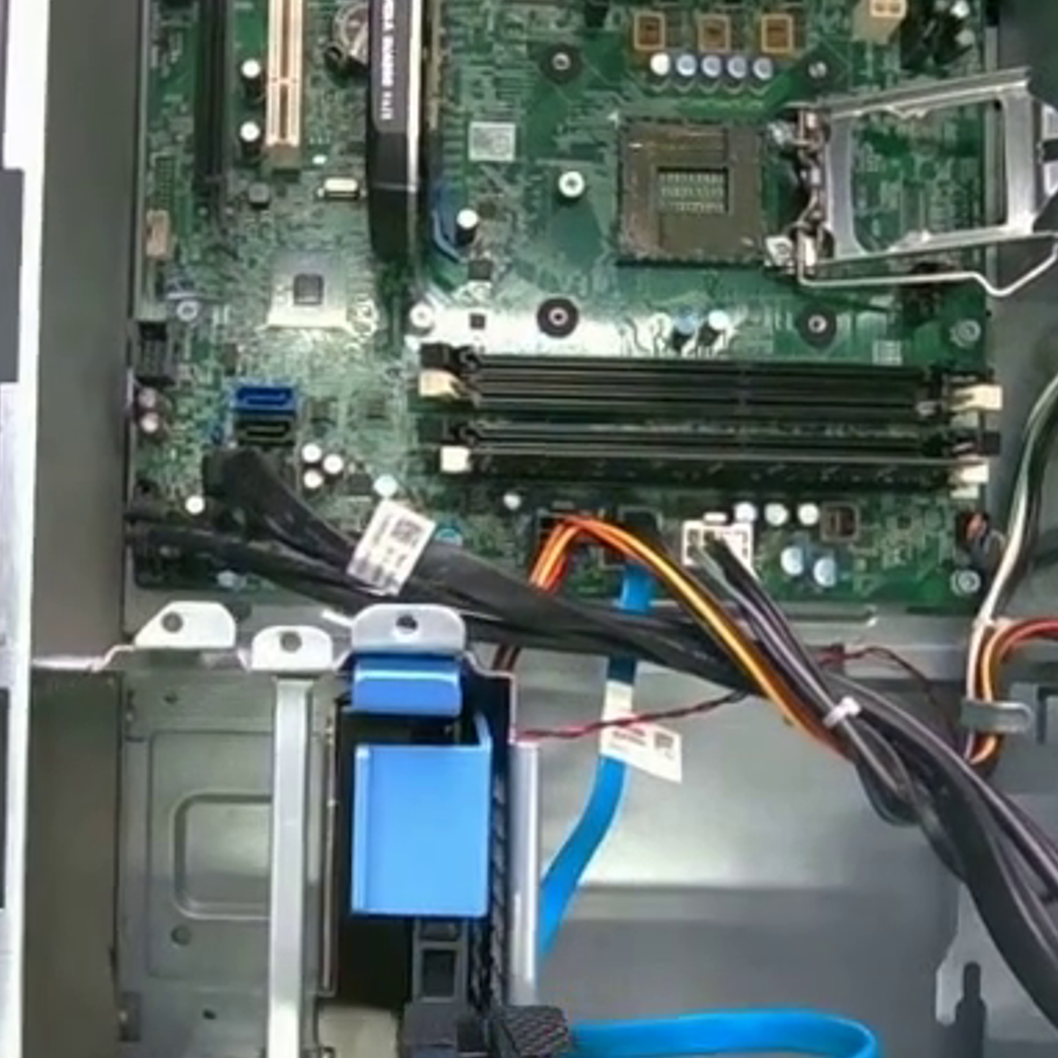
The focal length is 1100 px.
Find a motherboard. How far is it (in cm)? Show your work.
Position in the image: (477, 203)
Endpoints: (142, 283), (973, 283)
Span in pixels = 973 - 142 = 831 px
Real span: about 23.7 cm
Distance from the camera = focal length * real span / span in pixels = 1100 * 23.7 / 831 = 31.4 cm
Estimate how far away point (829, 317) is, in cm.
31.4
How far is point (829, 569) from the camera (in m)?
0.305
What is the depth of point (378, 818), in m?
0.169
